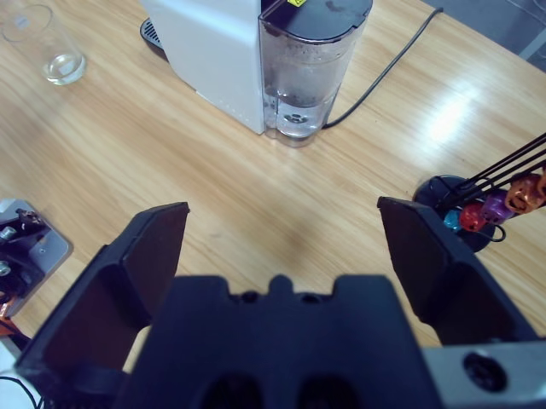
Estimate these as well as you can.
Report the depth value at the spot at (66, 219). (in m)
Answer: 0.331 metres
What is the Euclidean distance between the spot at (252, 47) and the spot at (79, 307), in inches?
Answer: 10.0 inches
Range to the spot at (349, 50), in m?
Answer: 0.240 metres
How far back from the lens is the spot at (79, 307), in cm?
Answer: 6.0 centimetres
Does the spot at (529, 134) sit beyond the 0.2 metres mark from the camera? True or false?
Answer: true
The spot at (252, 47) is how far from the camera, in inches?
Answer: 9.4 inches
